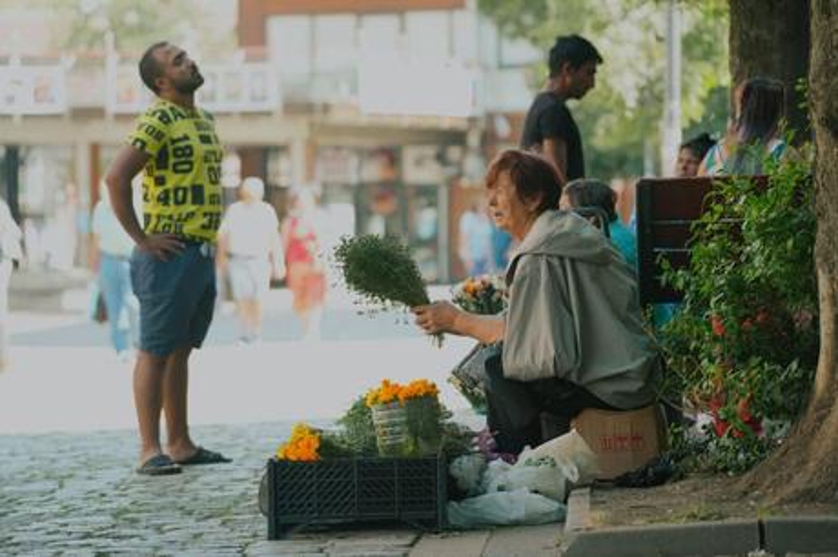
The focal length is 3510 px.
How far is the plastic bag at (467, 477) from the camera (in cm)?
1294.0
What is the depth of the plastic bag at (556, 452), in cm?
1295.9
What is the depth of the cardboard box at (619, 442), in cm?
1328.8
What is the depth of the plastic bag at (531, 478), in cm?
1290.2
